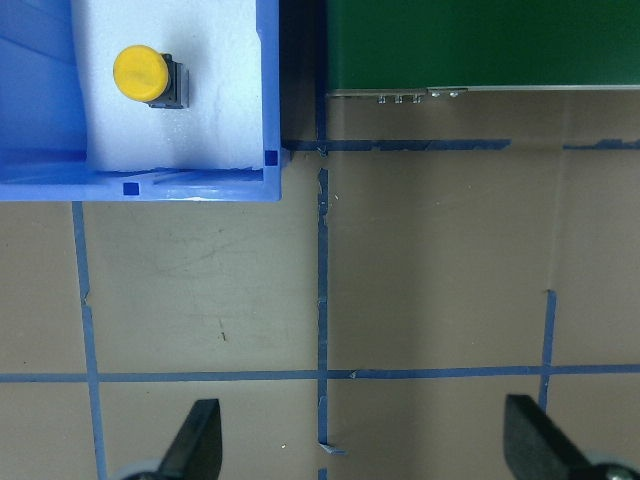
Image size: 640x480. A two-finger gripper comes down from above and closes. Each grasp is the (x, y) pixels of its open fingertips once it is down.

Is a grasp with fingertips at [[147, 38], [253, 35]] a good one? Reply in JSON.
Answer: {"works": false, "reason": "slips"}

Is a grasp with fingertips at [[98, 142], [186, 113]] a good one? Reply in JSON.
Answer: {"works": false, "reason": "slips"}

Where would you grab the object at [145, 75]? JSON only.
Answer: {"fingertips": [[138, 116], [168, 42]]}

